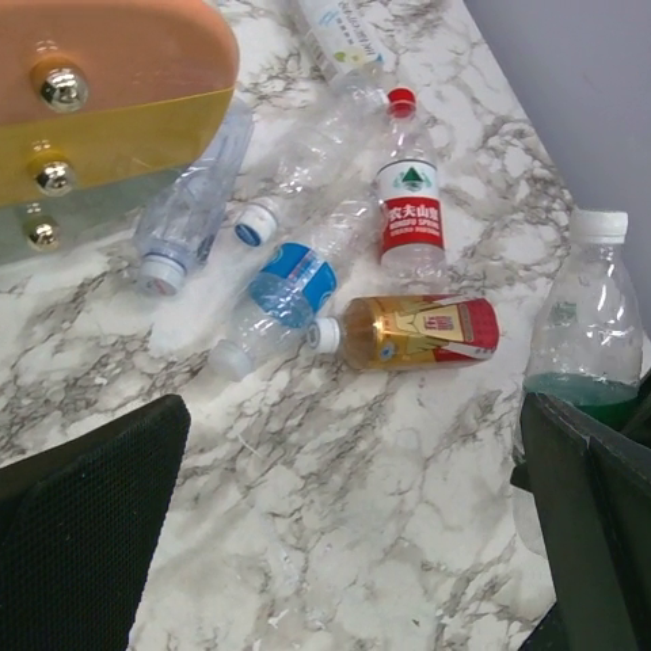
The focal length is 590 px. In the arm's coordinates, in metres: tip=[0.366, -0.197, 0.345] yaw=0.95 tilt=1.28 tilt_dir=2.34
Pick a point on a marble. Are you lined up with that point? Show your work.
Marble: at (341, 545)
Spot straight below the gripper: (124, 499)
Offset right in the picture ≈ 0.174 m
Offset up in the picture ≈ -0.030 m
Picture right, in the arm's axes = (cos(yaw), sin(yaw)) = (cos(0.95), sin(0.95)) = (0.582, 0.813)
Picture up, in the arm's axes = (-sin(yaw), cos(yaw)) = (-0.813, 0.582)
Move = offset right × picture right + offset up × picture up = 0.174 × (0.582, 0.813) + (-0.030) × (-0.813, 0.582) = (0.126, 0.124) m
New position = tip + move = (0.366, -0.197) + (0.126, 0.124) = (0.492, -0.073) m
Length of the move = √(0.126² + 0.124²) = 0.177 m
Lined up (within 0.02 m)? 0.177 ≥ 0.02, so no
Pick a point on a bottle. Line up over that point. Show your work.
Bottle: at (398, 332)
Spot straight below the gripper: (124, 499)
Offset right in the picture ≈ 0.190 m
Offset up in the picture ≈ 0.141 m
Picture right, in the arm's axes = (cos(yaw), sin(yaw)) = (cos(0.95), sin(0.95)) = (0.582, 0.813)
Picture up, in the arm's axes = (-sin(yaw), cos(yaw)) = (-0.813, 0.582)
Move = offset right × picture right + offset up × picture up = 0.190 × (0.582, 0.813) + 0.141 × (-0.813, 0.582) = (-0.004, 0.237) m
New position = tip + move = (0.366, -0.197) + (-0.004, 0.237) = (0.362, 0.040) m
Length of the move = √((-0.004)² + 0.237²) = 0.237 m
Lined up before the move (within 0.02 m)? 0.237 ≥ 0.02, so no
